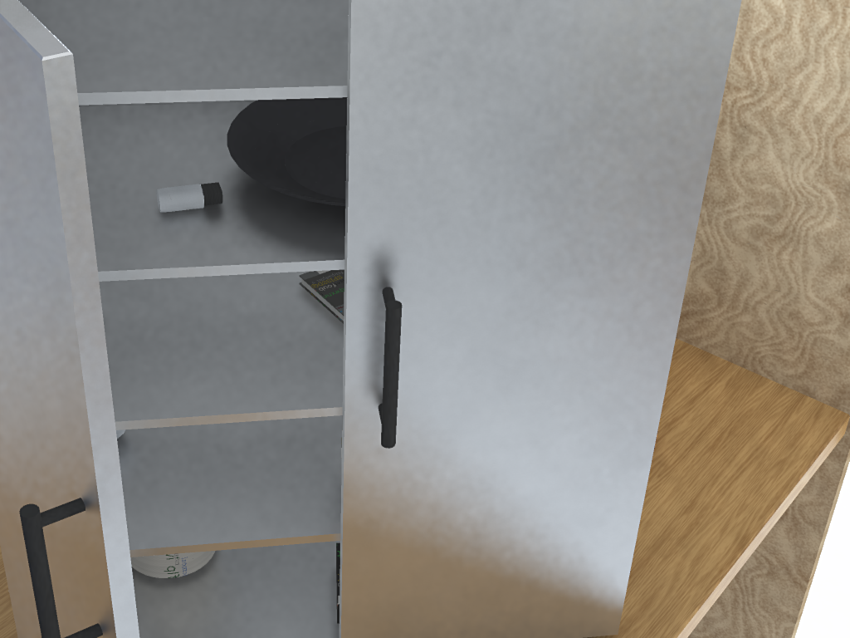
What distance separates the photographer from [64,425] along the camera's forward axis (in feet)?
2.461

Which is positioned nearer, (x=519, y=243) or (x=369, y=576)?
(x=519, y=243)

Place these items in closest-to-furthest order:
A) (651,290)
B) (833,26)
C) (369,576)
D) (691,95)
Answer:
(691,95)
(651,290)
(369,576)
(833,26)

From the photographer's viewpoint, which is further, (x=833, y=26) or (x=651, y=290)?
(x=833, y=26)

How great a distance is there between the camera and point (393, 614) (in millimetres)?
1154

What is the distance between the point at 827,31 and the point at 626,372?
0.476 m

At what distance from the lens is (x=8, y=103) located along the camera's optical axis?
2.124 feet

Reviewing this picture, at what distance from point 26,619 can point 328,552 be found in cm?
31.5

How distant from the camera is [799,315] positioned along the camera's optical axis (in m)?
1.470

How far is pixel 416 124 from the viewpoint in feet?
2.883

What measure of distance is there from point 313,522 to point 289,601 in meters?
0.141

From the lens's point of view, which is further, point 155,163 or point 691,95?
point 155,163

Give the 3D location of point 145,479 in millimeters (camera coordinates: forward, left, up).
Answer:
(1148, 236, -136)

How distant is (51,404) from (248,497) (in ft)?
1.299

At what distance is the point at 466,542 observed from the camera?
1.116 meters

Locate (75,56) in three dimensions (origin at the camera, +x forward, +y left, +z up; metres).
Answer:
(0.887, 0.229, 0.172)

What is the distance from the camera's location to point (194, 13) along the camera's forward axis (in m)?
0.950

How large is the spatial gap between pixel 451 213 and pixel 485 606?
0.402 metres

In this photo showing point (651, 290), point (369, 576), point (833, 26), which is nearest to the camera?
point (651, 290)

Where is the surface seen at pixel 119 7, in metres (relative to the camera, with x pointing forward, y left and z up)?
(0.952, 0.214, 0.218)

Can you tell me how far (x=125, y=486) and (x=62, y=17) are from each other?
405mm

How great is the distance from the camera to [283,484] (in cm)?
115.2

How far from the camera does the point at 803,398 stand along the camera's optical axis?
150.9cm
